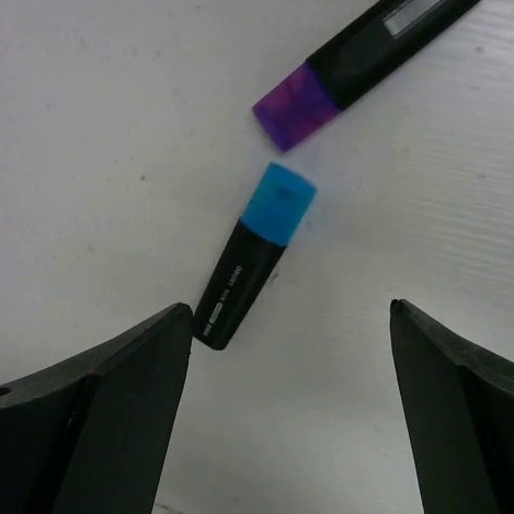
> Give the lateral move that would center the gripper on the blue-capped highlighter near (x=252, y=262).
0.8 inches left
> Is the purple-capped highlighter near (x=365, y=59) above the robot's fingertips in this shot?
yes
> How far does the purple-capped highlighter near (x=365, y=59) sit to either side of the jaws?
1.2 inches right
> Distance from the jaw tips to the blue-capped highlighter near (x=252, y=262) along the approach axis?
2.1 inches
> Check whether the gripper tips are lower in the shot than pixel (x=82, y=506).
no
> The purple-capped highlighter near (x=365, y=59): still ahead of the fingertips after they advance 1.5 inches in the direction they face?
yes
